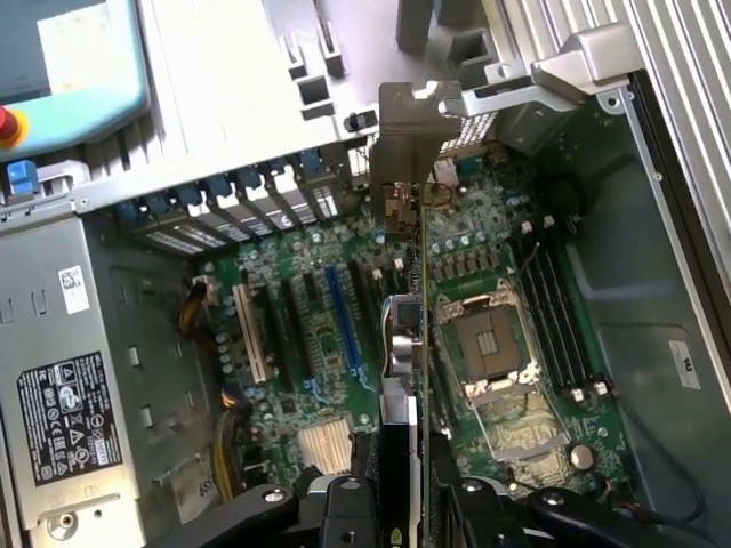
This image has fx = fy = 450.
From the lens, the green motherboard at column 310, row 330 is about 39.9 cm away.
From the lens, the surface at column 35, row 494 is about 24.5 cm away.
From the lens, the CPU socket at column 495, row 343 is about 39.3 cm away.
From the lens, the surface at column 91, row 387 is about 25.1 cm away.
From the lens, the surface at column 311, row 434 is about 38.3 cm away.
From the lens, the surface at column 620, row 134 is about 26.9 cm away.
